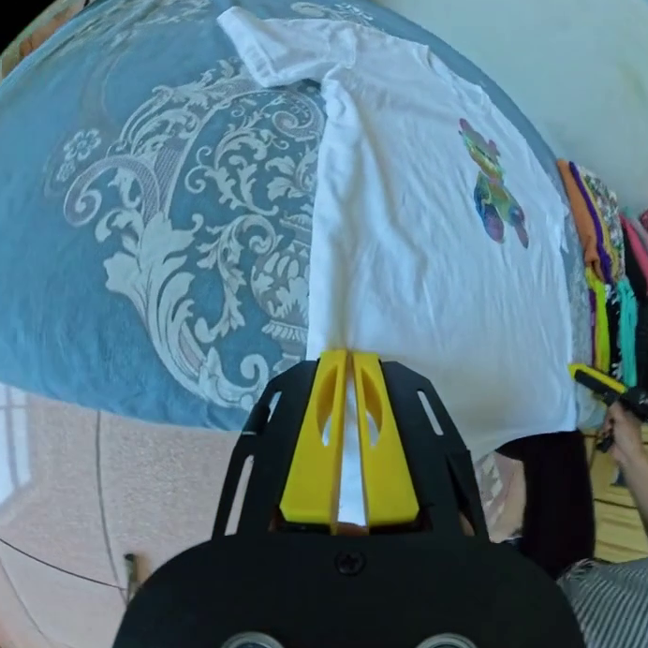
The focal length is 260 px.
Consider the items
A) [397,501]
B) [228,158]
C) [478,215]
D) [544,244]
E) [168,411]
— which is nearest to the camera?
[397,501]

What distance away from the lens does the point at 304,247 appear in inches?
7.19

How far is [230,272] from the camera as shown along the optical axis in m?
0.16

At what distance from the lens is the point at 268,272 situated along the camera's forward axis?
168mm

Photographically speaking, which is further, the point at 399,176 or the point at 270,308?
the point at 399,176

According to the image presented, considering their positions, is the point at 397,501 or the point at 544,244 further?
the point at 544,244

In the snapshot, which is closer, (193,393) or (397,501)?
(397,501)

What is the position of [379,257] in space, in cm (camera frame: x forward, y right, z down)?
(20.6, 4.4, -5.4)

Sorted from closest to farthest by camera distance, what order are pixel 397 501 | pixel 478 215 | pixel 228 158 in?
1. pixel 397 501
2. pixel 228 158
3. pixel 478 215

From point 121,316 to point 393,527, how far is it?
0.544ft

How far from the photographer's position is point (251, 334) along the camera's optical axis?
15.6 cm

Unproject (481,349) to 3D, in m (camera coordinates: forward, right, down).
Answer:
(0.245, 0.166, 0.023)

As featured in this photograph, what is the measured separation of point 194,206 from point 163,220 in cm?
2.2

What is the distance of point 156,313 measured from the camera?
137 millimetres

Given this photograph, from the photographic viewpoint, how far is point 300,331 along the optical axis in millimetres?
168

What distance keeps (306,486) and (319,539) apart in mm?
18

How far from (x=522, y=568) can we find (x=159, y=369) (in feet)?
0.58

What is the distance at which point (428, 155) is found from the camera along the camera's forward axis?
10.30 inches

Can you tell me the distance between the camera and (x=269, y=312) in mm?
163

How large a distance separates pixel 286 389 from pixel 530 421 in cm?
37.6

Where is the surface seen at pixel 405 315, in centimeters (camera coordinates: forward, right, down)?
(20.7, 6.5, -0.8)

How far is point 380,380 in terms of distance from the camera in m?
0.10

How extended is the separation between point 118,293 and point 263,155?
0.465 feet
